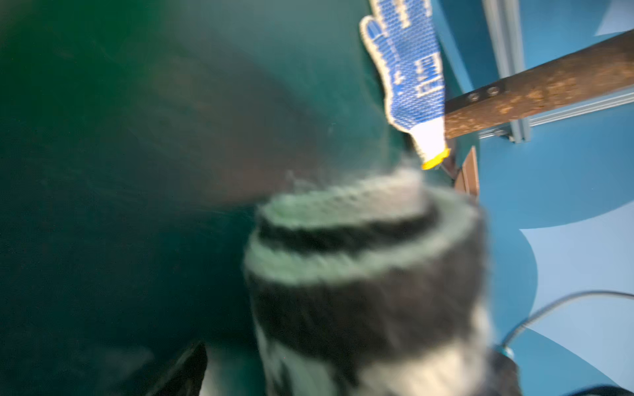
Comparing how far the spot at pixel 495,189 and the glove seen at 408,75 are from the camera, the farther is the spot at pixel 495,189.
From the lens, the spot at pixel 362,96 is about 19.5 centimeters away.
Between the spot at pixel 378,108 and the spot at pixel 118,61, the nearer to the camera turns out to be the spot at pixel 118,61.
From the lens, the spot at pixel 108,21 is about 8.1 centimeters away.
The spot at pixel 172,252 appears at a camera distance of 9.3 centimeters.
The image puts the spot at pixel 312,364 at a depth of 6.5 centimeters.
